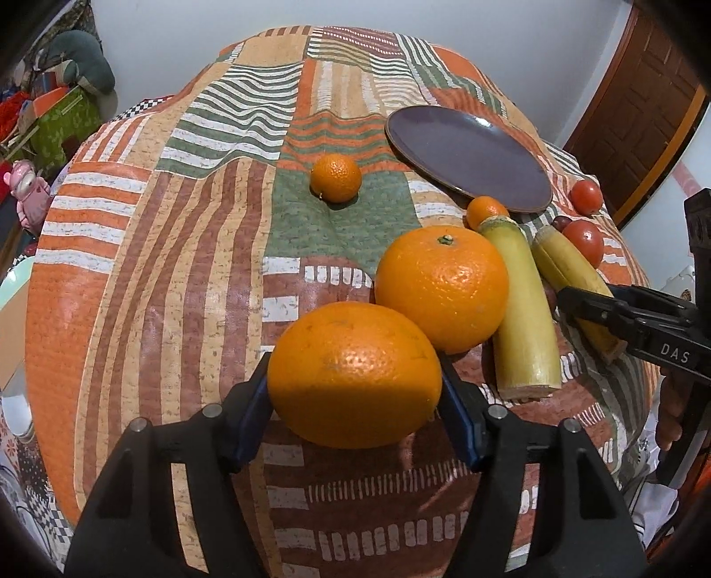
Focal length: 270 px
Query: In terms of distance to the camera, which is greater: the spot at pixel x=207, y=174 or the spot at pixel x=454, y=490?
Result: The spot at pixel x=207, y=174
